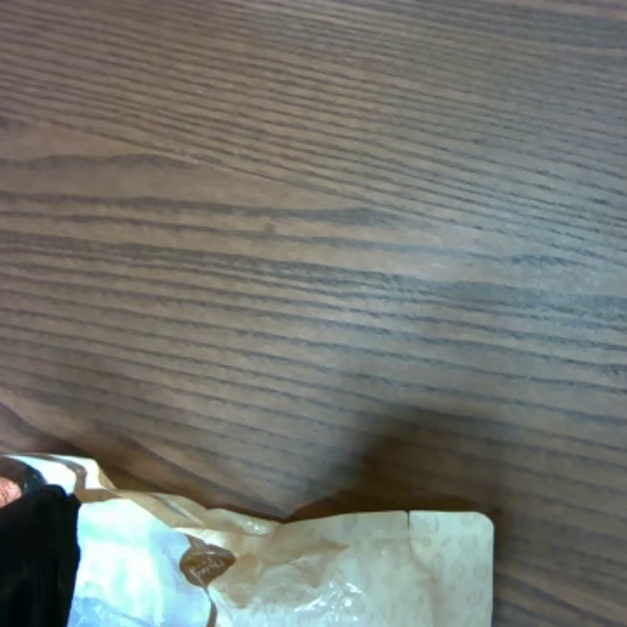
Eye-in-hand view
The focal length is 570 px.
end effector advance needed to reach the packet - 75 mm
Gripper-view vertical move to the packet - down
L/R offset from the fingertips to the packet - left by 70 mm
